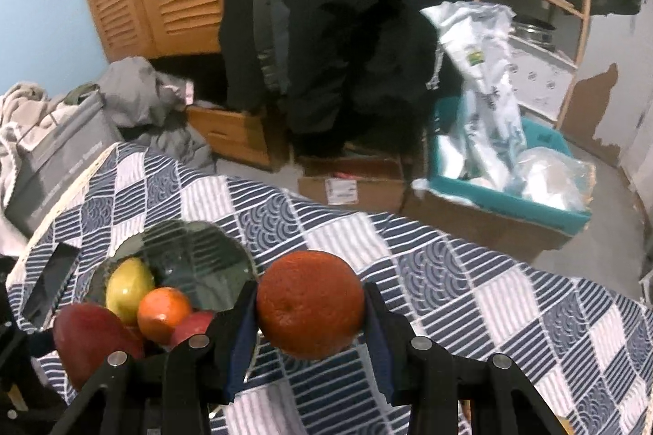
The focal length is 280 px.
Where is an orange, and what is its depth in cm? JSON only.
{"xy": [310, 297], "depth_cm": 9.4}
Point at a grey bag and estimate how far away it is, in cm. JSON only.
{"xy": [75, 143], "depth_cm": 42.0}
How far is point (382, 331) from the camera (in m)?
0.082
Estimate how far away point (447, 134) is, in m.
0.507
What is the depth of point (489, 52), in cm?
36.9
